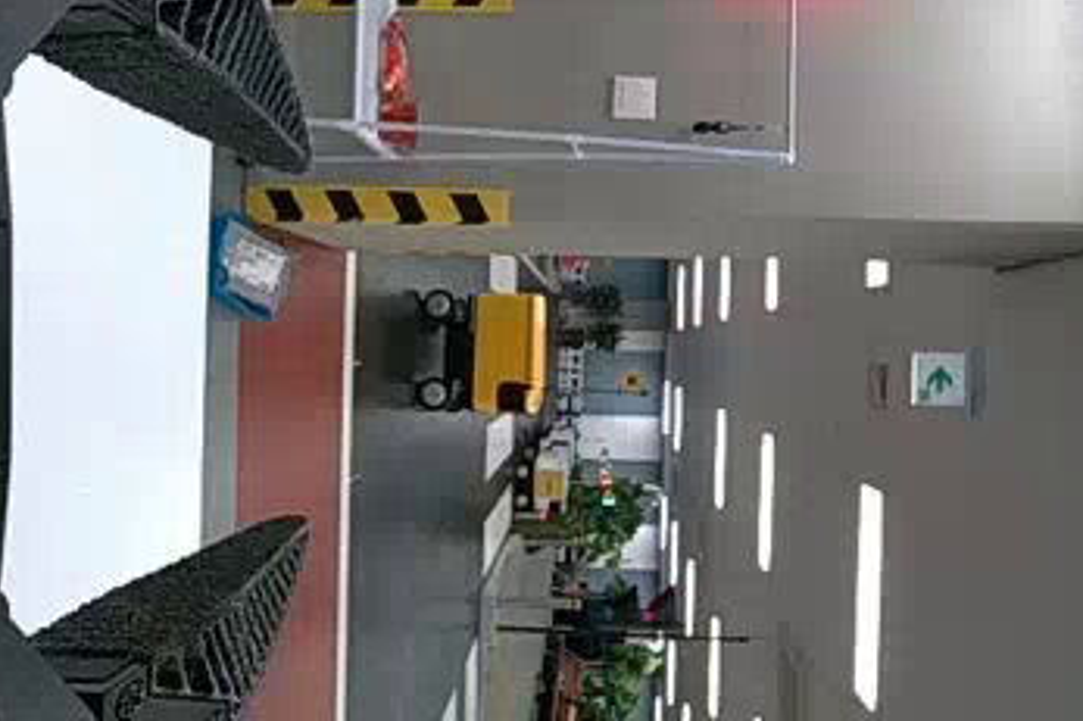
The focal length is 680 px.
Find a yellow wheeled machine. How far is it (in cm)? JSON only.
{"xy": [491, 382], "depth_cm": 405.0}
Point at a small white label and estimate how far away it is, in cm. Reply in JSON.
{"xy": [937, 366], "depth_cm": 288.3}
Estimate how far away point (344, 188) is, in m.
2.021
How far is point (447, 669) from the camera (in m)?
5.079
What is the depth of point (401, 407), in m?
3.802
